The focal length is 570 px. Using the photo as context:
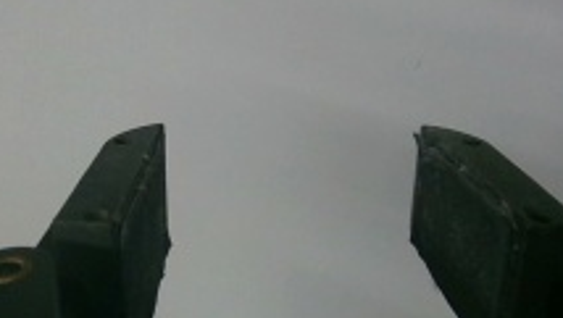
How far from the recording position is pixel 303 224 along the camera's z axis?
0.623 ft

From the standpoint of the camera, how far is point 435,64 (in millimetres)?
188

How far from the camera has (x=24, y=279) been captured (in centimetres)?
6.5

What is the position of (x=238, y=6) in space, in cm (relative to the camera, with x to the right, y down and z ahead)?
(-1.7, -6.0, 22.2)

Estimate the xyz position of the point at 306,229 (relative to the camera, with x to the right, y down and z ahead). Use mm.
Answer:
(8, 23, 189)

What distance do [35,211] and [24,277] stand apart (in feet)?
0.597

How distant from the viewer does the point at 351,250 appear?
0.182m

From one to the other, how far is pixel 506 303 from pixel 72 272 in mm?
55

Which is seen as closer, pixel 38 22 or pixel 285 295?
pixel 285 295

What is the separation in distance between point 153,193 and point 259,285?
10.8 centimetres

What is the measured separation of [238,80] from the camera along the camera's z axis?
213mm

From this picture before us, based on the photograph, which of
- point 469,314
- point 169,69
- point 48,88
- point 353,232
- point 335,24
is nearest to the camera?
point 469,314

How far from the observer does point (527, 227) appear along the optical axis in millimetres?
71

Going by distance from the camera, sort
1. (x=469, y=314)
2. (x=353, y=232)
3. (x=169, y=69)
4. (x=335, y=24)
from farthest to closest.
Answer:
(x=169, y=69)
(x=335, y=24)
(x=353, y=232)
(x=469, y=314)

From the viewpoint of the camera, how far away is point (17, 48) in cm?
26.2

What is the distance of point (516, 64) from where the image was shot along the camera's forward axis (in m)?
0.179

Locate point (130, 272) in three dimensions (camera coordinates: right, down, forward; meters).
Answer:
(-0.020, 0.015, 0.075)

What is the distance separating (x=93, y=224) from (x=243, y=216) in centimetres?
12.9

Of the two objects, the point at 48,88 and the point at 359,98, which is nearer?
the point at 359,98

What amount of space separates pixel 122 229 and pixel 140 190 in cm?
1.1

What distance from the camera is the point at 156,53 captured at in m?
0.230

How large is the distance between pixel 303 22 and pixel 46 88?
12.1 centimetres
